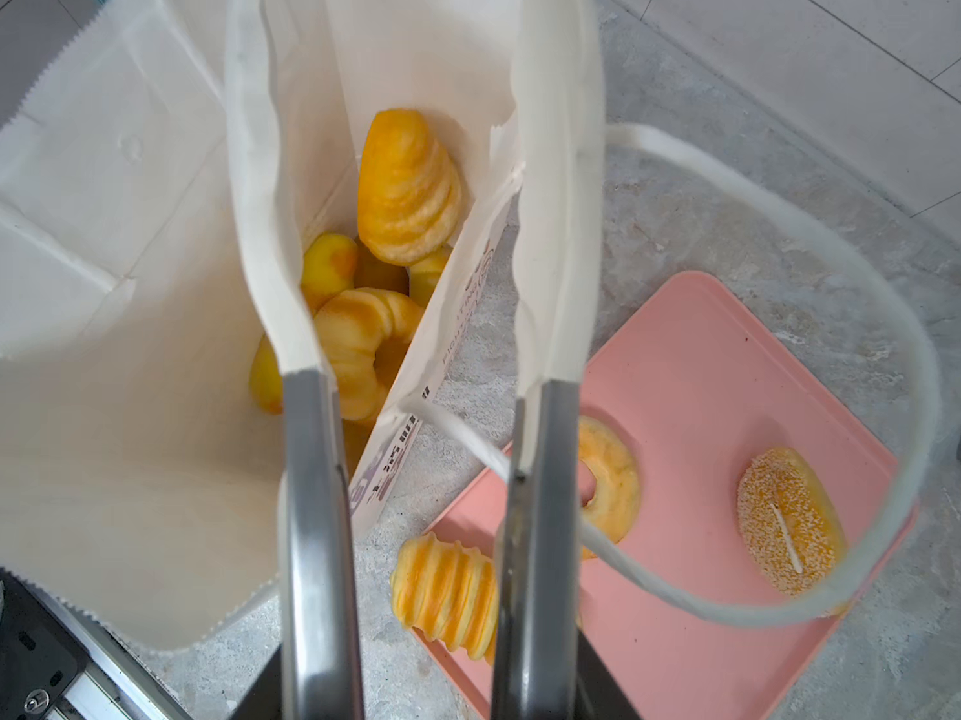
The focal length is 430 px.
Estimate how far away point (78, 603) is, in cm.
9.4
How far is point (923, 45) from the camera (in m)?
0.350
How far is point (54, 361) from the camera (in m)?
0.156
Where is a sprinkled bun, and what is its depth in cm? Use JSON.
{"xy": [790, 529], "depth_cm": 31.0}
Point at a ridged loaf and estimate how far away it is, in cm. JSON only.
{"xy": [443, 591], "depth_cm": 30.8}
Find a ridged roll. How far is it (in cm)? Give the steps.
Position in the image: (408, 190)
Edges: (359, 183), (467, 193)
Size in pixels = sqrt((467 - 359)**2 + (193 - 183)**2) = 108 px
Real size ~ 6.0 cm
Depth = focal length * real size / size in pixels = 430 * 6.0 / 108 = 23.9 cm
